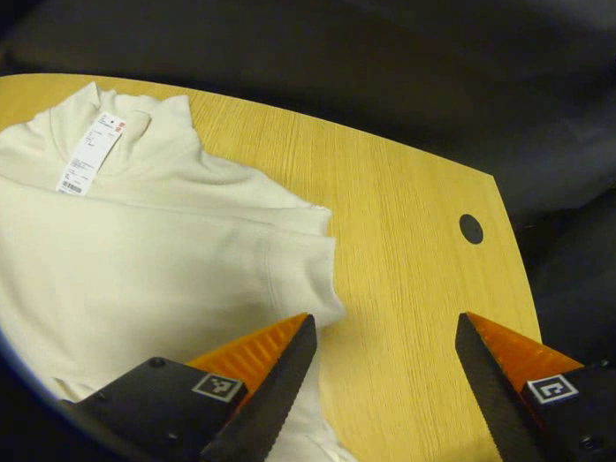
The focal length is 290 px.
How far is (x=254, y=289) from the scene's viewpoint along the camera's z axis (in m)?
0.251

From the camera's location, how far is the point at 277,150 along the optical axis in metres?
0.325

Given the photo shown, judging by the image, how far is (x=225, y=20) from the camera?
218 millimetres

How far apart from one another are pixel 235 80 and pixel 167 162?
0.497ft

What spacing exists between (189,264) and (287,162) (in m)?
0.174

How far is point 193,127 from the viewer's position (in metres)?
0.284

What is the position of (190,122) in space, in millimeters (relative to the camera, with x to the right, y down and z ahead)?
(-142, -130, 279)

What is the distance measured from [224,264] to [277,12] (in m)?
0.274

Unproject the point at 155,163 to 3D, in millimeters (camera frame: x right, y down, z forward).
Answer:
(-159, -69, 249)

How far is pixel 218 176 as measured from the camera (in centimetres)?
27.4

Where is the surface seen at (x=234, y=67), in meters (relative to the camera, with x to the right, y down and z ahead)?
(-0.105, -0.213, 0.281)

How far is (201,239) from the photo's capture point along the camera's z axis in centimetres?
24.8

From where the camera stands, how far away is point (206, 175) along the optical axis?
0.270m

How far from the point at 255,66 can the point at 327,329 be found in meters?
0.339

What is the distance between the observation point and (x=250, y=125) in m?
0.319

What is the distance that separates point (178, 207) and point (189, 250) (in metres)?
0.047

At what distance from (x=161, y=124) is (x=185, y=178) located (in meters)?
0.083

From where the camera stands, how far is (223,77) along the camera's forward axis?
0.300 meters
